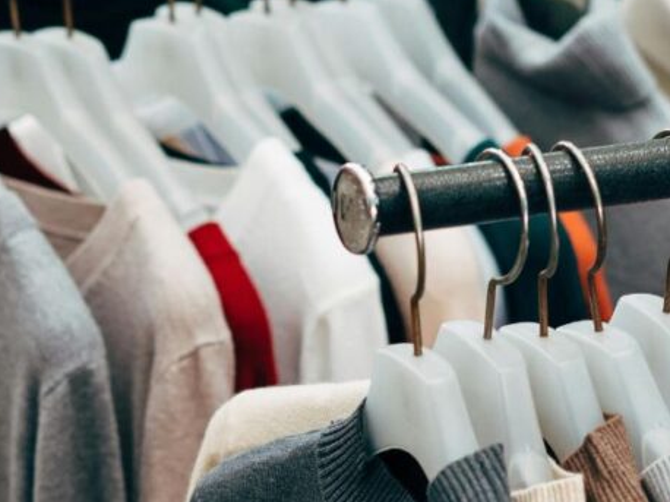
Give me a length estimate for the metal rail end cap @ x=354, y=208.
roughly 0.05 meters

Please give distance of the light gray sweater @ x=599, y=113 from the white plastic hanger @ x=501, y=369.
roughly 0.67 meters

Depth reading at the metal rail end cap @ x=354, y=208?
roughly 1.36 meters

Say which is more distant from the camera: the light gray sweater @ x=599, y=113 or the white plastic hanger @ x=501, y=369.
the light gray sweater

